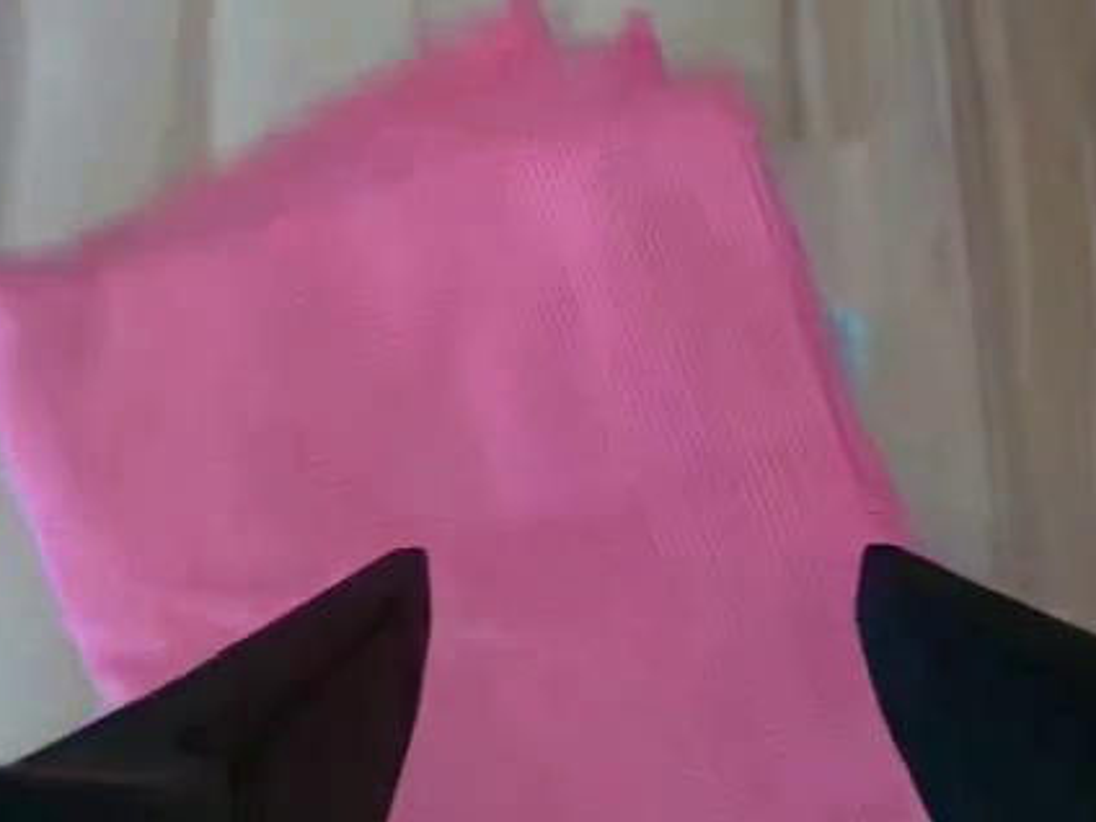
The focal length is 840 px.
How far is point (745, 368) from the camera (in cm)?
16.0
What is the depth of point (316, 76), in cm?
17.5
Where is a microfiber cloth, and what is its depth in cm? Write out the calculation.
Pixel: (451, 339)
Edges: (84, 654), (835, 373)
Size in pixels = √((835 - 84)² + (654 - 373)²) = 802 px
Physical size ≈ 15.8 cm
Depth = focal length · physical size / size in pixels = 840 · 15.8 / 802 = 16.5 cm
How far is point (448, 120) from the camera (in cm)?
17.1
